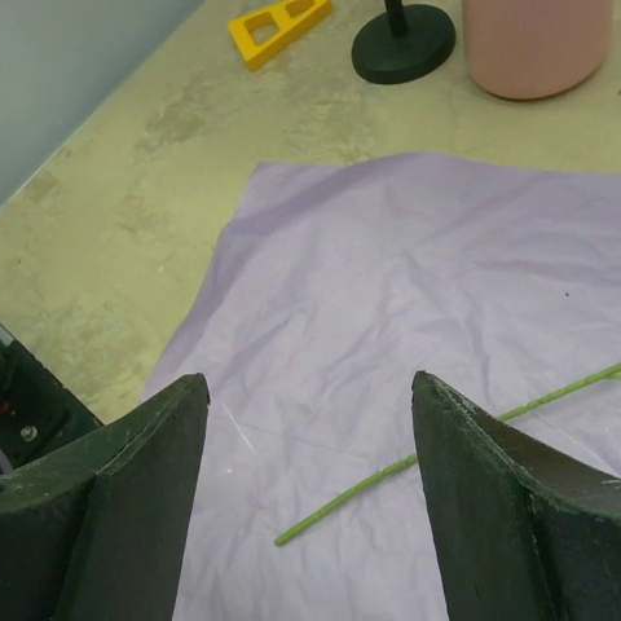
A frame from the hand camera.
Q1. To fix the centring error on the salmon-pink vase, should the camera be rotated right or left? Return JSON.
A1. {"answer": "right"}

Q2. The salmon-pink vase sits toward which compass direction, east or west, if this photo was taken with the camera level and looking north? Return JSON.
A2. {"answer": "east"}

